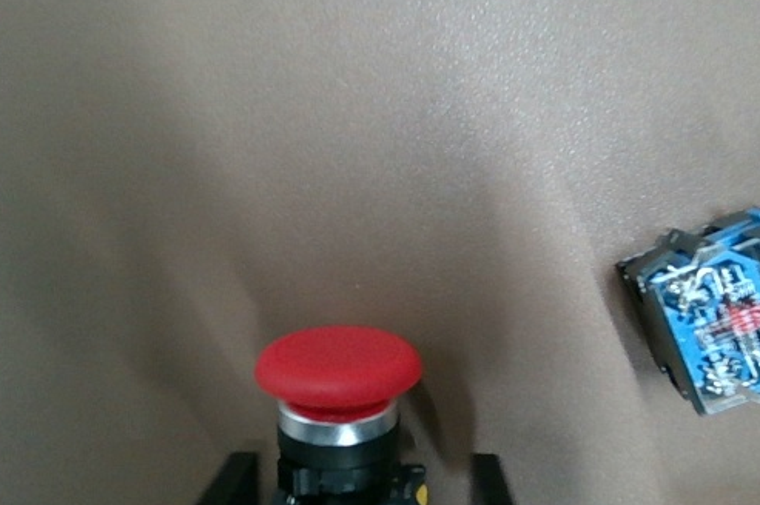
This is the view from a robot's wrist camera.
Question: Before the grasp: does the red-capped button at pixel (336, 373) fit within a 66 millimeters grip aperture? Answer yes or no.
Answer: yes

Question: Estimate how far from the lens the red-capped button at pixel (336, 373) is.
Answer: In camera coordinates, the red-capped button at pixel (336, 373) has a depth of 13.2 centimeters.

